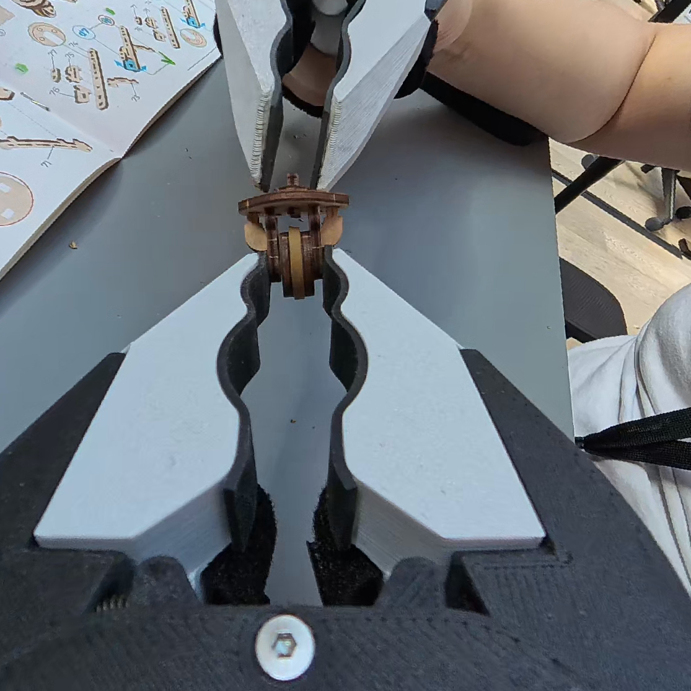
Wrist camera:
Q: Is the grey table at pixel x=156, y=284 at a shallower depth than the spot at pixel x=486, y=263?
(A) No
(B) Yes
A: (B) Yes
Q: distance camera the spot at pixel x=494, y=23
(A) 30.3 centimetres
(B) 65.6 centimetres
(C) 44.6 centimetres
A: (A) 30.3 centimetres
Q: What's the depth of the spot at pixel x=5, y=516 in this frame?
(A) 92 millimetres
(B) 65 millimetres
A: (B) 65 millimetres
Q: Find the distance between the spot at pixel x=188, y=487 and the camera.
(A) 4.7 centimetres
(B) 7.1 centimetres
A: (B) 7.1 centimetres
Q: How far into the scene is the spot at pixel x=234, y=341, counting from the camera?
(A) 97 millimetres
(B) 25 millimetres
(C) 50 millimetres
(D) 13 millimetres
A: (A) 97 millimetres
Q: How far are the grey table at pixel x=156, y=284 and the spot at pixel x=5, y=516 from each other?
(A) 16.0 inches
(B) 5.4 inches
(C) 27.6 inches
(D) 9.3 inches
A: (B) 5.4 inches
